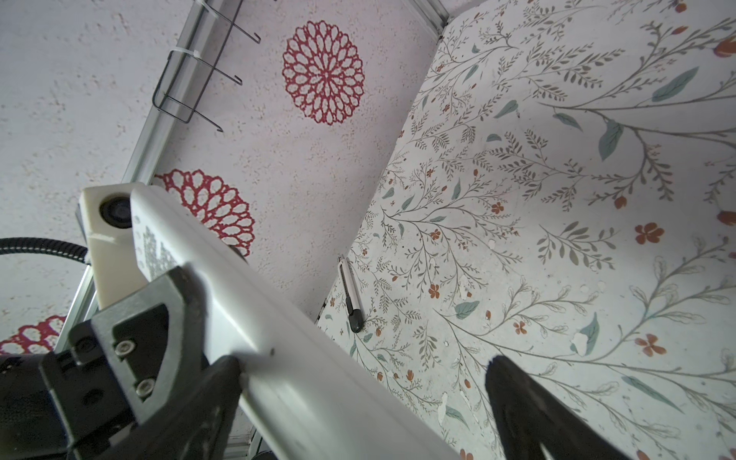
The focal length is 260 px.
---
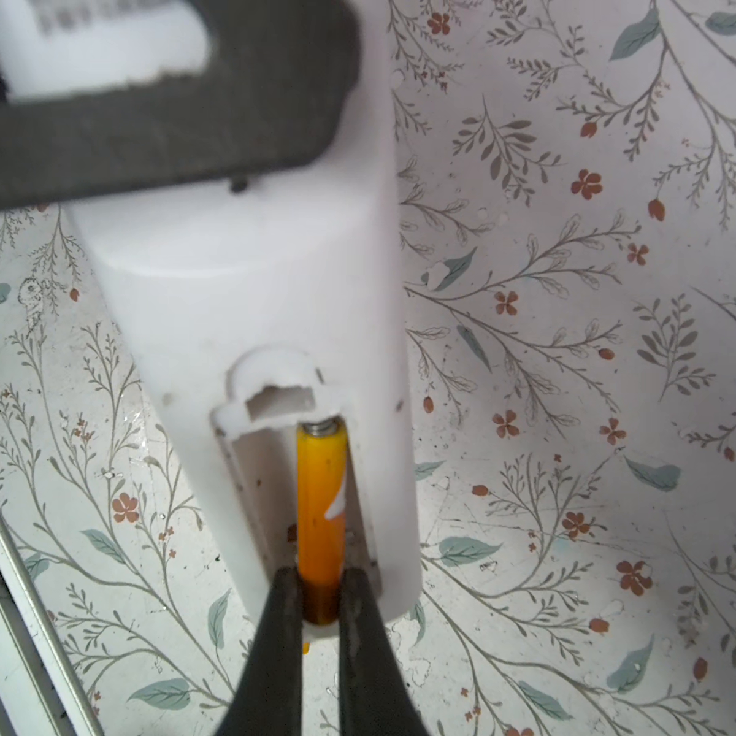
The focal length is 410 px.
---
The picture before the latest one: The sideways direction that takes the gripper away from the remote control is right.
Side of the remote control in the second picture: left.
